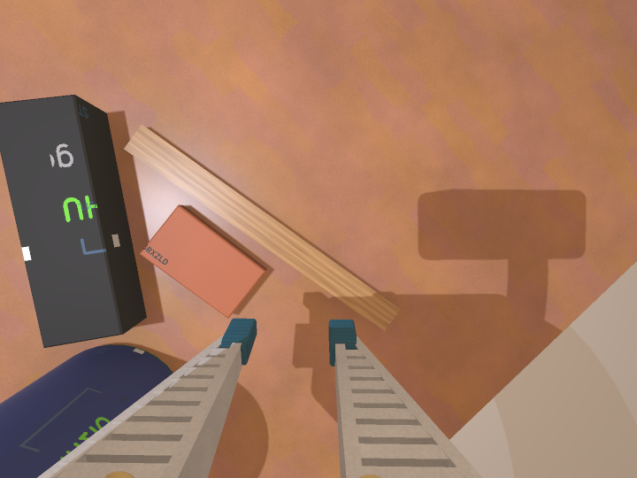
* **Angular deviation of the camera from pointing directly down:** 7°
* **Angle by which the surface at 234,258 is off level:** 0°
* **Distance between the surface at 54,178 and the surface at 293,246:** 4in
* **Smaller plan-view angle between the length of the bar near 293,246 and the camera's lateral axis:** 36°
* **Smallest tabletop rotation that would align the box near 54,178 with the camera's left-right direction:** 82°
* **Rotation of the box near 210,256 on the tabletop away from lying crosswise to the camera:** 39°
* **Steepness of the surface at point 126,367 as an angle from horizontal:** 90°
